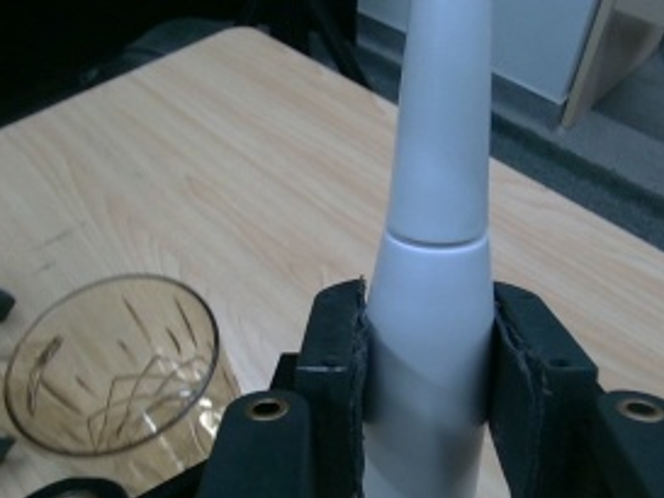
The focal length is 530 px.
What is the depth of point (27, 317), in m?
0.32
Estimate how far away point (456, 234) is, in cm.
8.2
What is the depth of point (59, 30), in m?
1.32
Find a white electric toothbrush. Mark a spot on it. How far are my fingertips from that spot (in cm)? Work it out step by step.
Where the fingertips would meet: pixel (419, 331), depth ~ 11.2 cm
White electric toothbrush: pixel (431, 290), depth ~ 8.4 cm
Ahead = object depth - fingertip depth = 8.4 - 11.2 = -2.8 cm
Right of the fingertips ~ 0.0 cm
Down from the fingertips ~ -0.9 cm
Total distance = sqrt(ahead**2 + right**2 + down**2) = sqrt((-2.8)**2 + 0.0**2 + (-0.9)**2) = 2.9 cm
